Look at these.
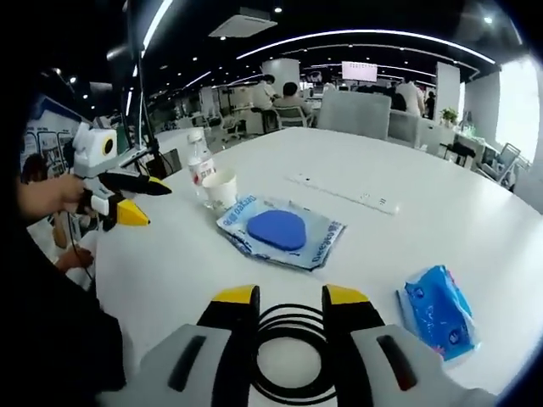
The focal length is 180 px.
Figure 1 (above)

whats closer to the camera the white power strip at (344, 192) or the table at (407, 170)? The white power strip.
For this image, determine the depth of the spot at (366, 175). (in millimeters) 487 mm.
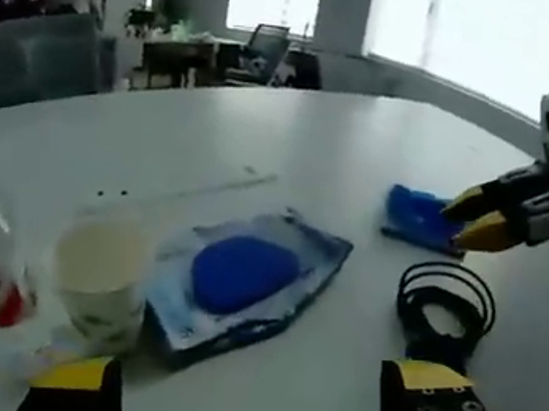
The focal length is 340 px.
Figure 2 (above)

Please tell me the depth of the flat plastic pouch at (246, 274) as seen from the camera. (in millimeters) 302 mm.
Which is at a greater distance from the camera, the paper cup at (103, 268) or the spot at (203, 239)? The spot at (203, 239).
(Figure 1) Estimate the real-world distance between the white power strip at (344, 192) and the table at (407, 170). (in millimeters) 317 mm.
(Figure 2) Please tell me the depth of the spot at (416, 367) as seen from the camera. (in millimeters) 91 mm.
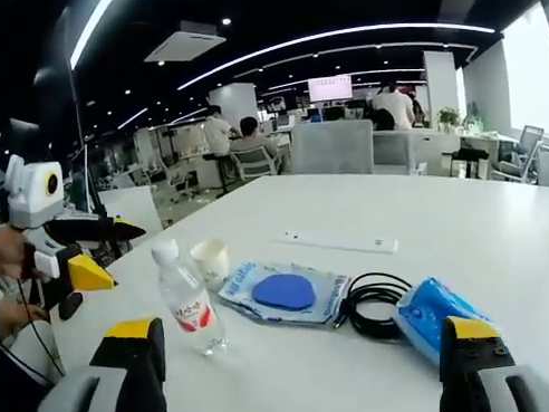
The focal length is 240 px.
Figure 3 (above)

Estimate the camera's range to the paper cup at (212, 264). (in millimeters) 409 mm.
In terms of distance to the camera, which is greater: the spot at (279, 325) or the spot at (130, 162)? The spot at (130, 162).
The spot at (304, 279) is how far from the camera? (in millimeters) 406 mm.
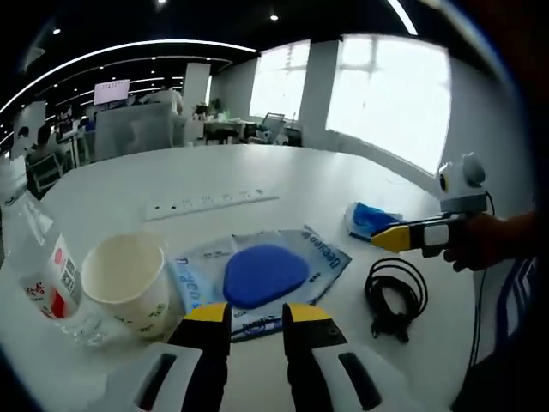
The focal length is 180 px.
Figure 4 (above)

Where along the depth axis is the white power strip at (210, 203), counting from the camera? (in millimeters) 357 mm.
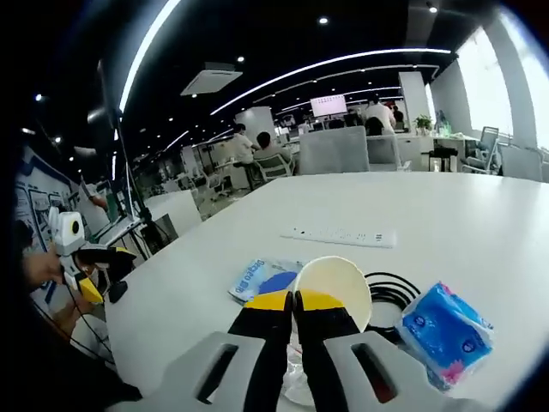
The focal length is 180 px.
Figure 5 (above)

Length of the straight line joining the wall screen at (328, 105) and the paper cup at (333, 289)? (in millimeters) 3459 mm.
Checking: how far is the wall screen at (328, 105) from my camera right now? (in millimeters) 2892 mm.
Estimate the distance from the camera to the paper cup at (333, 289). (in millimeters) 137 mm.
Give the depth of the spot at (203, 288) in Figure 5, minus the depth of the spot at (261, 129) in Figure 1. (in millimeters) -4027 mm.
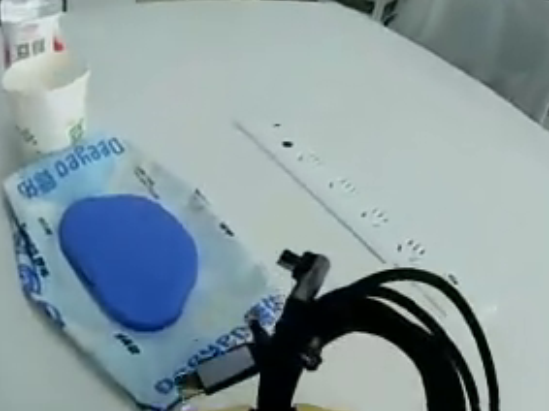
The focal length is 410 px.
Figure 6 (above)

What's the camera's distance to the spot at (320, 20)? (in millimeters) 835 mm.
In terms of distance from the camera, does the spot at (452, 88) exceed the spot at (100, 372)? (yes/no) Yes.
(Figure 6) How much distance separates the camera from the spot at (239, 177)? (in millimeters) 356 mm.
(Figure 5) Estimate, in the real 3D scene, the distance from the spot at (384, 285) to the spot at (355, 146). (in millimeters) 938 mm.
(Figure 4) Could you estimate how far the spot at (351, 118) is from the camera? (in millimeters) 2102 mm.
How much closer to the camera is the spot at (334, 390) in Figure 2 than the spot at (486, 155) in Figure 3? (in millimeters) 1621 mm.
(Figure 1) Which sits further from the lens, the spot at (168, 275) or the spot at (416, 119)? The spot at (416, 119).
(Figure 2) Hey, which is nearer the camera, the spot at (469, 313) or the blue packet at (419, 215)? The spot at (469, 313).
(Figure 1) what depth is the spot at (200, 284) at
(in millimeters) 239 mm.
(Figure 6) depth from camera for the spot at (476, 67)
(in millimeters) 893 mm.
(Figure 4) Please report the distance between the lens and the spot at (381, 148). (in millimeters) 1835 mm.
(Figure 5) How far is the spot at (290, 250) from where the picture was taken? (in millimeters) 436 mm.
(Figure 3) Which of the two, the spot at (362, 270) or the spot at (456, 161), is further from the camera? The spot at (456, 161).
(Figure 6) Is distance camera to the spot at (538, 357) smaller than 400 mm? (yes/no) Yes.
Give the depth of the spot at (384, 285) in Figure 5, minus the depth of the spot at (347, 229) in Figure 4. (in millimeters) -68 mm.
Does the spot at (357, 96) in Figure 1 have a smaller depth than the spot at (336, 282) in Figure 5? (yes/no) No.
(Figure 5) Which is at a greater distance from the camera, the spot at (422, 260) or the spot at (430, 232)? The spot at (430, 232).
